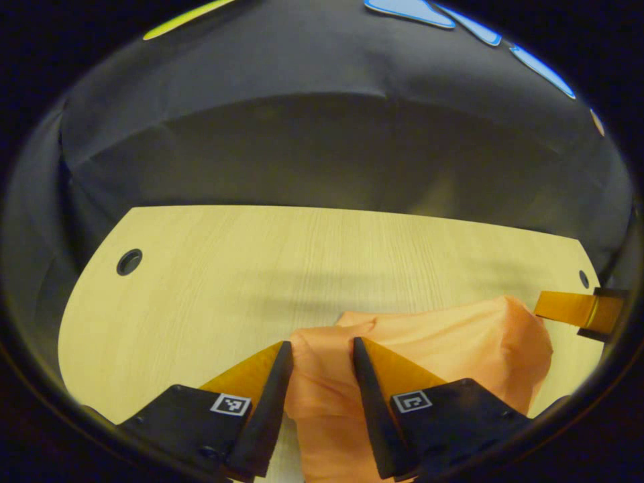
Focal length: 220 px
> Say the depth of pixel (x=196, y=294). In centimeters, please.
About 22.5 cm.
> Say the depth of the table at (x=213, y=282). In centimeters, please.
About 24.1 cm.
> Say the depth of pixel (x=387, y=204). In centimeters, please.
About 32.6 cm.
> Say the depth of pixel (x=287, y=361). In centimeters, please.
About 12.4 cm.
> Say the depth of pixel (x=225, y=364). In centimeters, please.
About 16.6 cm.
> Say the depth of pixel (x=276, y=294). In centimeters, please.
About 23.2 cm.
